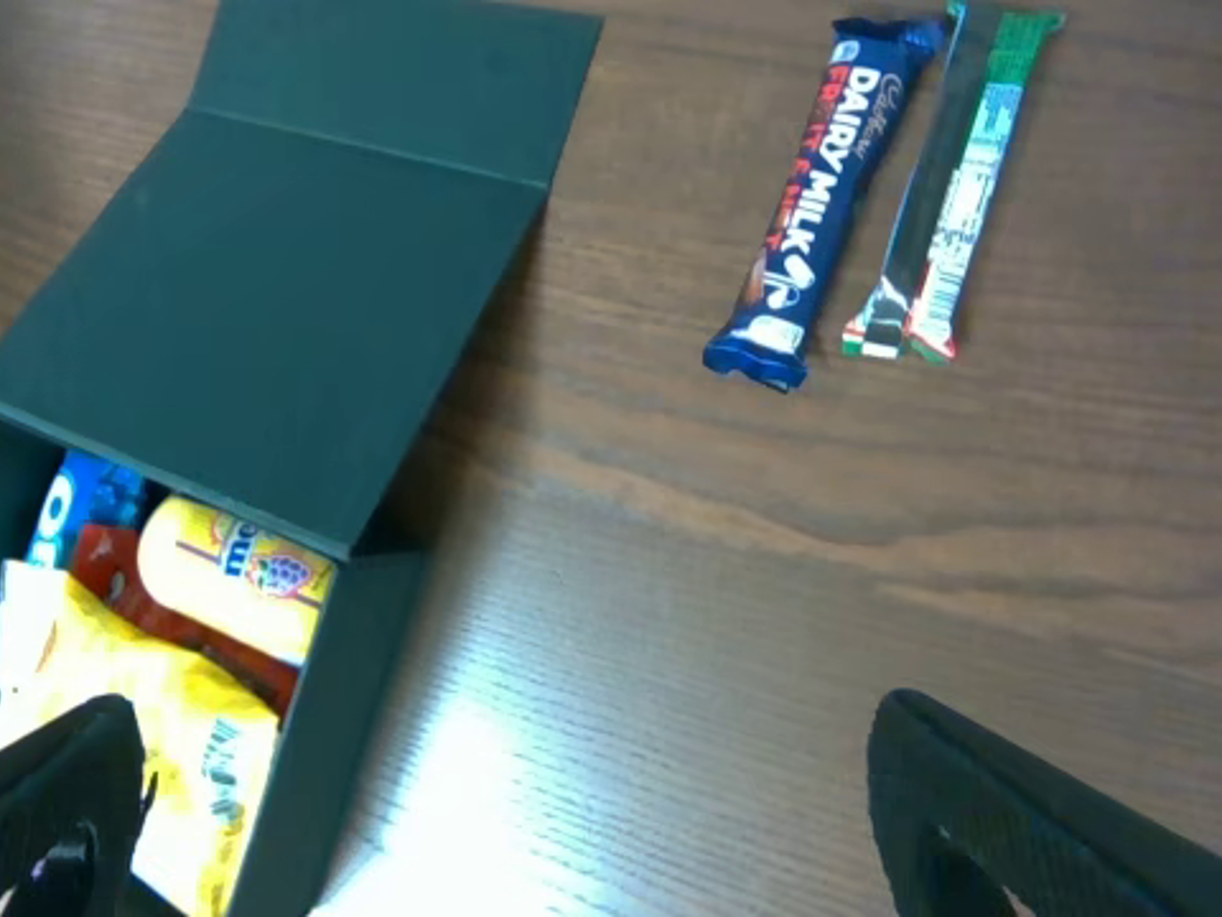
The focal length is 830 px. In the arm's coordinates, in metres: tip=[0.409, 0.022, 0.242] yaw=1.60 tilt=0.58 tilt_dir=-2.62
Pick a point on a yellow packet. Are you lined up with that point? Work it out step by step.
Yellow packet: at (75, 653)
Where the gripper would land: (681, 585)
Gap right in the picture ~ -0.247 m
Gap up in the picture ~ -0.031 m
Picture right, in the arm's axes = (cos(yaw), sin(yaw)) = (cos(1.60), sin(1.60)) = (-0.029, 1.000)
Picture up, in the arm's axes = (-sin(yaw), cos(yaw)) = (-1.000, -0.029)
Move = gap right * picture right + gap up * picture up = -0.247 * (-0.029, 1.000) + (-0.031) * (-1.000, -0.029) = (0.038, -0.246) m
Goal = tip + move = (0.409, 0.022) + (0.038, -0.246) = (0.447, -0.224) m
Length of the move = sqrt(0.038**2 + (-0.246)**2) = 0.249 m
Lined up (within 0.02 m)? 0.249 >= 0.02, so no
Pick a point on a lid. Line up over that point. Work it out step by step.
Lid: at (227, 352)
Where the gripper would land: (681, 585)
Gap right in the picture ~ -0.177 m
Gap up in the picture ~ 0.094 m
Picture right, in the arm's axes = (cos(yaw), sin(yaw)) = (cos(1.60), sin(1.60)) = (-0.029, 1.000)
Picture up, in the arm's axes = (-sin(yaw), cos(yaw)) = (-1.000, -0.029)
Move = gap right * picture right + gap up * picture up = -0.177 * (-0.029, 1.000) + 0.094 * (-1.000, -0.029) = (-0.089, -0.180) m
Goal = tip + move = (0.409, 0.022) + (-0.089, -0.180) = (0.320, -0.158) m
Length of the move = sqrt((-0.089)**2 + (-0.180)**2) = 0.201 m
Lined up before moving (within 0.02 m)? 0.201 >= 0.02, so no
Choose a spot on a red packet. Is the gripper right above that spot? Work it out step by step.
Red packet: at (108, 546)
Where the gripper would land: (681, 585)
Gap right in the picture ~ -0.261 m
Gap up in the picture ~ 0.013 m
Picture right, in the arm's axes = (cos(yaw), sin(yaw)) = (cos(1.60), sin(1.60)) = (-0.029, 1.000)
Picture up, in the arm's axes = (-sin(yaw), cos(yaw)) = (-1.000, -0.029)
Move = gap right * picture right + gap up * picture up = -0.261 * (-0.029, 1.000) + 0.013 * (-1.000, -0.029) = (-0.005, -0.261) m
Goal = tip + move = (0.409, 0.022) + (-0.005, -0.261) = (0.404, -0.239) m
Length of the move = sqrt((-0.005)**2 + (-0.261)**2) = 0.261 m
Lined up (within 0.02 m)? 0.261 >= 0.02, so no
